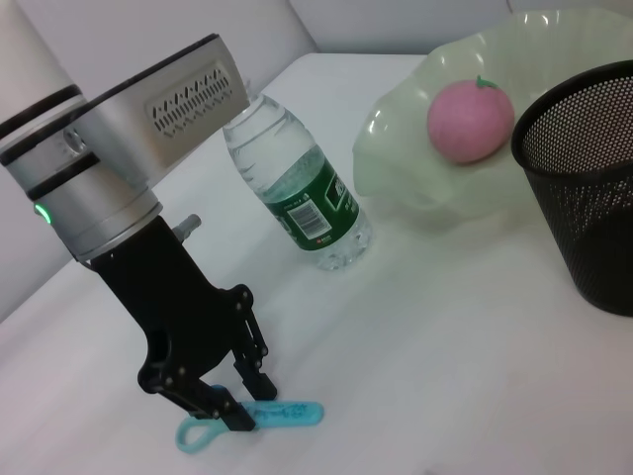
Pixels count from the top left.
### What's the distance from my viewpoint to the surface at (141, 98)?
Roughly 28.1 cm

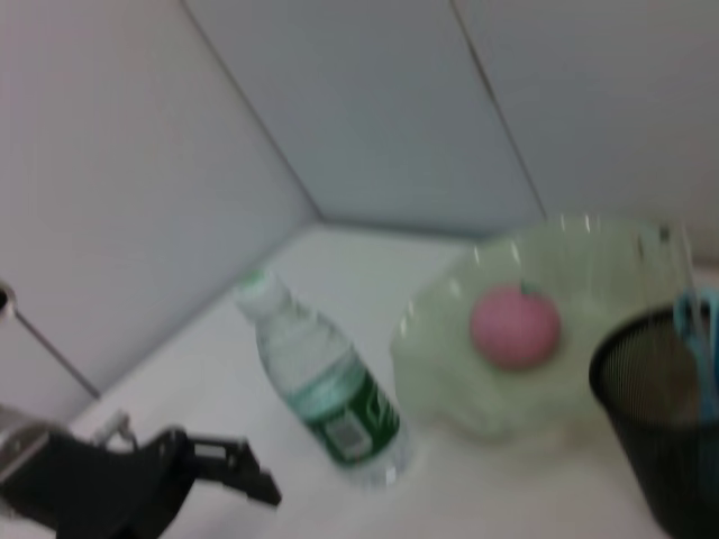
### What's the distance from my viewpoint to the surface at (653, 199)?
Roughly 50.6 cm

